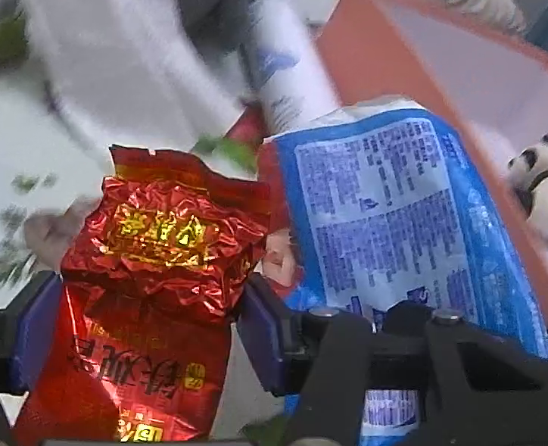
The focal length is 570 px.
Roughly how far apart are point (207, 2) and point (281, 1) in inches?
4.85

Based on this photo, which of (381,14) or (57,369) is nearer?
(57,369)

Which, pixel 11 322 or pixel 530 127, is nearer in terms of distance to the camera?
pixel 11 322

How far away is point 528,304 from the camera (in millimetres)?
190

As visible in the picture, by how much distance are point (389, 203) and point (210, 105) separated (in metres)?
0.20

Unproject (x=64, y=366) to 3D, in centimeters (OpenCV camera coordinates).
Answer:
(-5.2, 3.8, 13.7)

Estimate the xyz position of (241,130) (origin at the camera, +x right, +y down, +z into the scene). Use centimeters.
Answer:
(-2.6, -7.4, 45.0)

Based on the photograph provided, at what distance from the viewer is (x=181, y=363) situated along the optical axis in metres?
0.14

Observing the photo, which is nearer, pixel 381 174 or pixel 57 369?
pixel 57 369

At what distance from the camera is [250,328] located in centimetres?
13.3

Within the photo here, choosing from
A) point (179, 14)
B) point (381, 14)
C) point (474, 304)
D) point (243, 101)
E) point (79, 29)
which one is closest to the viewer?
point (474, 304)

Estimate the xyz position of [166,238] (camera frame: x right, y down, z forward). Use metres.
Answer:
(-0.029, 0.004, 0.151)

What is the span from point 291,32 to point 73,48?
211mm

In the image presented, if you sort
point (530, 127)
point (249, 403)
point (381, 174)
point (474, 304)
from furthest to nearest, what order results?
1. point (530, 127)
2. point (249, 403)
3. point (381, 174)
4. point (474, 304)

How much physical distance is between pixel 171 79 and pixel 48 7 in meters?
0.10

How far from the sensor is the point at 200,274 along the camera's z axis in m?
0.15

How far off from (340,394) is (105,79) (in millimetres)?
320

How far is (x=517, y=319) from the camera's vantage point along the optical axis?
18.9 centimetres

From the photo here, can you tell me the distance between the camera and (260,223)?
0.16m

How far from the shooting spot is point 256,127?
0.46 metres

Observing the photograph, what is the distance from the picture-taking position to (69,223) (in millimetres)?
317

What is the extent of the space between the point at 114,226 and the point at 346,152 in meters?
0.12

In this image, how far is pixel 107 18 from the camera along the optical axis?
0.33m
